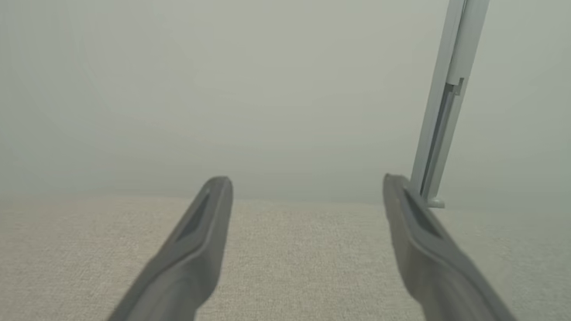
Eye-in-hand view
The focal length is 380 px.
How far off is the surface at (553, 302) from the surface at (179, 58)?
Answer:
around 0.629 metres
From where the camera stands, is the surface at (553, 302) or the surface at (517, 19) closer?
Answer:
the surface at (553, 302)
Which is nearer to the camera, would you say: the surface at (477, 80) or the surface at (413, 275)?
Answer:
the surface at (413, 275)
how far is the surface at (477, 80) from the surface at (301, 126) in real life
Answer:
around 0.356 metres
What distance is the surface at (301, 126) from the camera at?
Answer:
around 0.732 metres
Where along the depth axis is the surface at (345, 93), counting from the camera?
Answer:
around 0.712 metres
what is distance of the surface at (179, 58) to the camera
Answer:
around 0.674 metres
